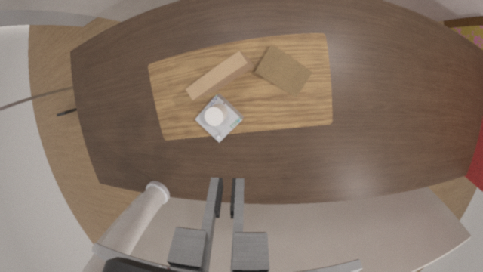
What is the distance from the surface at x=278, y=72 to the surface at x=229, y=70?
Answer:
approximately 16.7 cm
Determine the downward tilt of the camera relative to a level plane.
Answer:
approximately 69°
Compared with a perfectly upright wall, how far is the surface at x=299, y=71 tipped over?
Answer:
approximately 80°
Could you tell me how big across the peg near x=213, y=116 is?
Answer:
approximately 4.2 cm
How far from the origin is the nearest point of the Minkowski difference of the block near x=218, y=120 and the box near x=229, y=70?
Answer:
approximately 0.8 cm
